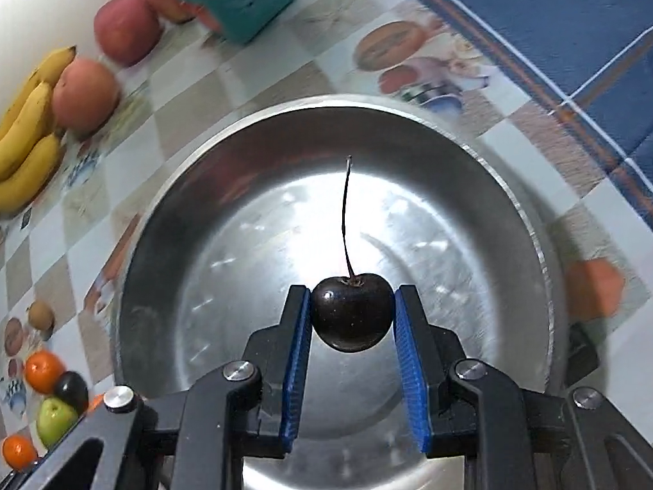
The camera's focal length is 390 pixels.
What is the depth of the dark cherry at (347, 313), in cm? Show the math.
True span ≈ 2.8 cm
Endpoints: (323, 341), (381, 276)
Apparent span = √((381 − 323)² + (341 − 276)²) = 87 px
Distance from the camera = focal length × true span ÷ apparent span = 390 × 2.8 ÷ 87 = 12.6 cm
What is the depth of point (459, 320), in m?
0.171
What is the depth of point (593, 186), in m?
0.172
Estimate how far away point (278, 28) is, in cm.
29.5
